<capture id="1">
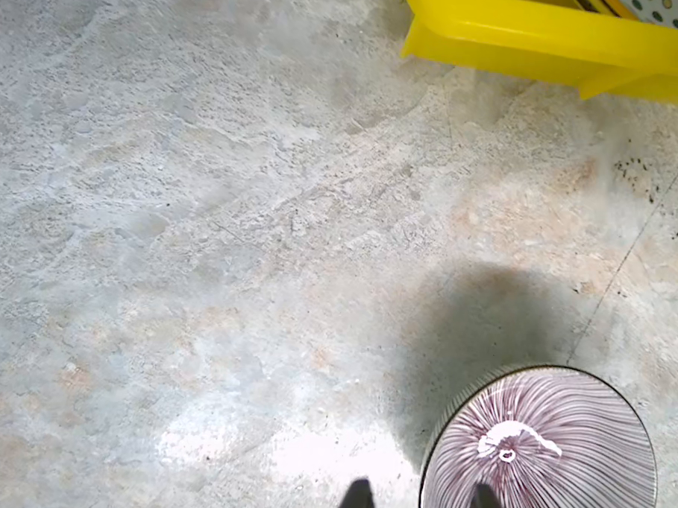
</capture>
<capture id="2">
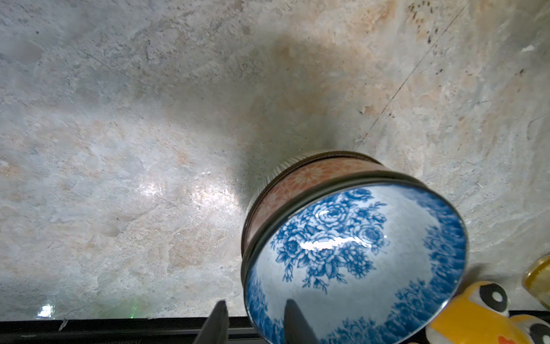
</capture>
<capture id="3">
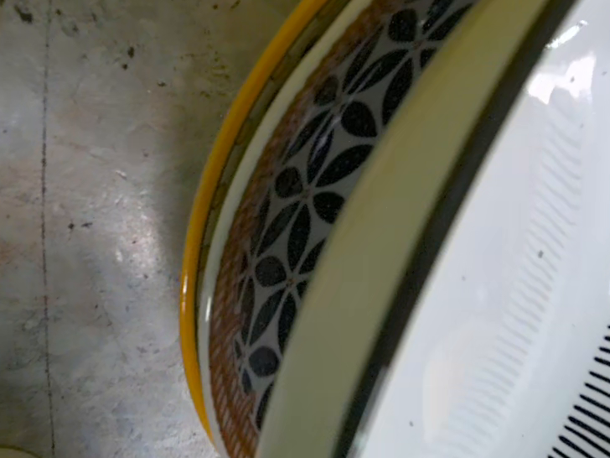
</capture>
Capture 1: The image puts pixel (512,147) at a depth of 10 inches.
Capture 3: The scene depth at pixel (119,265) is 6 inches.
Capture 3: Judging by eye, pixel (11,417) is 7 inches from the camera.
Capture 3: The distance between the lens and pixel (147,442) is 8 inches.
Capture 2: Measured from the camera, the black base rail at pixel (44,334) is 7 inches away.
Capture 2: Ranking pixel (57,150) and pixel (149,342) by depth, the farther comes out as pixel (149,342).
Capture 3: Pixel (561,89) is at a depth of 6 inches.
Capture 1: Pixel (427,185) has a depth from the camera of 10 inches.
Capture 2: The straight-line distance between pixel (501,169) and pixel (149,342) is 16 inches.
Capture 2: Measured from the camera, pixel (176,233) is 7 inches away.
